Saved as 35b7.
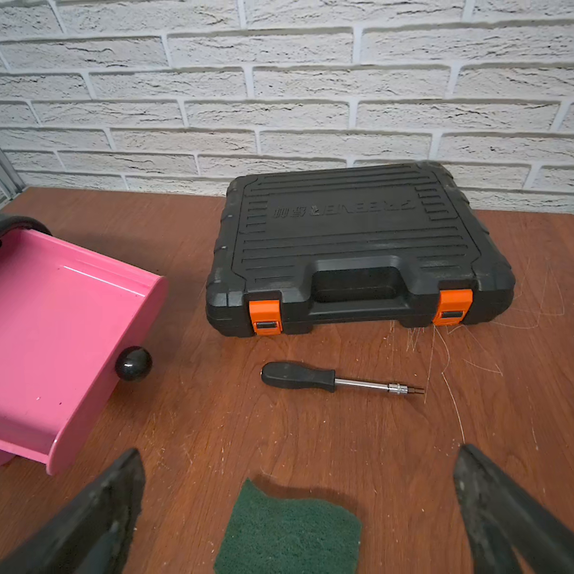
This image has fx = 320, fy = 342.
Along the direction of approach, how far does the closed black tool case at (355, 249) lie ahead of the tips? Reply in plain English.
Projected onto the approach axis, the distance from the fingertips to the closed black tool case at (355, 249) comes to 12.7 inches.
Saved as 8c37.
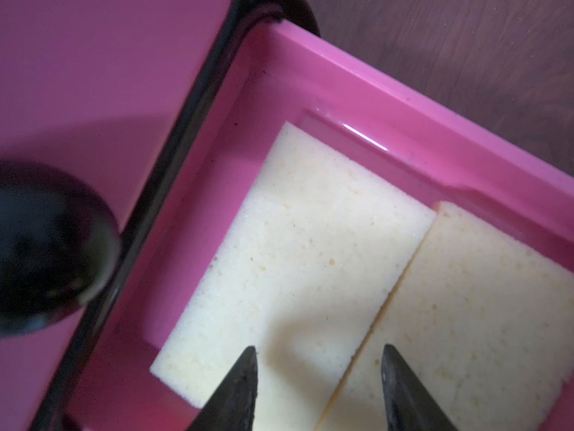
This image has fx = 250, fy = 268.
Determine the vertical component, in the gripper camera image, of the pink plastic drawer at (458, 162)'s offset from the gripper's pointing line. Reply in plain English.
In the tool frame, the pink plastic drawer at (458, 162)'s up/down displacement from the approach line is 2.4 inches up.
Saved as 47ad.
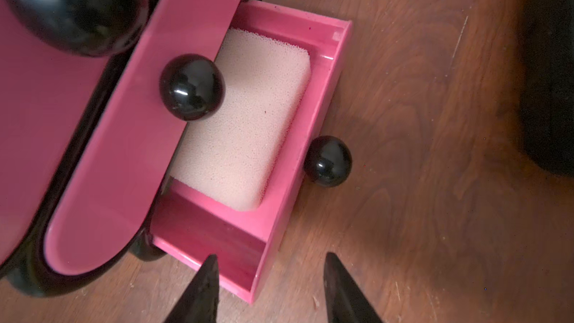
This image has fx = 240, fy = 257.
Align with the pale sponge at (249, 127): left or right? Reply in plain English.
The pale sponge at (249, 127) is positioned to the gripper's left.
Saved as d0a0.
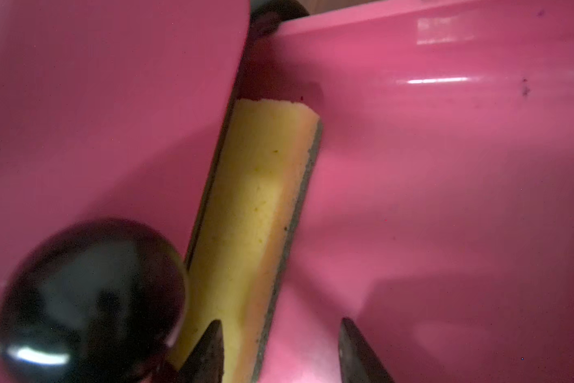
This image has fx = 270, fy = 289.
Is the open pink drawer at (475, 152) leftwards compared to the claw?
No
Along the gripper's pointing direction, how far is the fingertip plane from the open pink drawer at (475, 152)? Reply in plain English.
Along where the gripper points, the separation between its tips and the open pink drawer at (475, 152) is 1.2 inches.
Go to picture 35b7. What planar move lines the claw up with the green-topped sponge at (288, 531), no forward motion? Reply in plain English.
Pointing the fingers straight at the green-topped sponge at (288, 531) calls for a shift of 0.4 inches to the left and 8.3 inches down.
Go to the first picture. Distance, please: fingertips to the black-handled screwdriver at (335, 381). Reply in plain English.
The gap between the jaw tips and the black-handled screwdriver at (335, 381) is about 11.0 inches.
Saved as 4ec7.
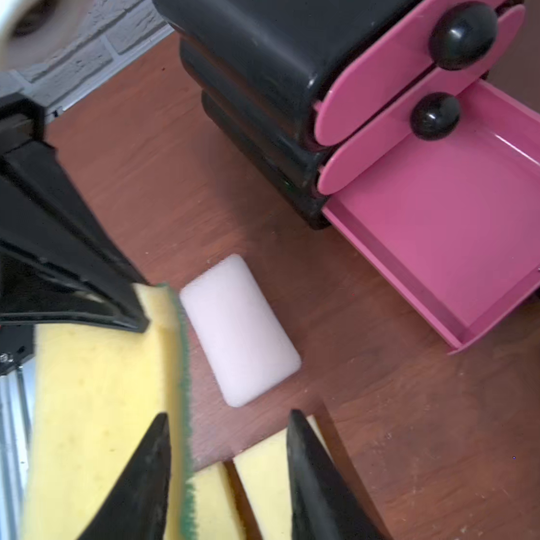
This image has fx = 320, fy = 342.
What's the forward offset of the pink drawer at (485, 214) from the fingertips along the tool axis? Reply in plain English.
Along where the gripper points, the separation between its tips and the pink drawer at (485, 214) is 7.8 inches.
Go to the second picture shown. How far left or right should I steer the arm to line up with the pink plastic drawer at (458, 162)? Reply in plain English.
The TCP must translate sideways to align with the pink plastic drawer at (458, 162), by 2.2 inches to the right.
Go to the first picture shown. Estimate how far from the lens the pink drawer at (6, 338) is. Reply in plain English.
From the lens, the pink drawer at (6, 338) is about 11.5 inches away.
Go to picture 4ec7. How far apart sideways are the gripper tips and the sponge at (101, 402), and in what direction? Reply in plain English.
Measured left/right from the fingertips, the sponge at (101, 402) sits 2.1 inches to the left.
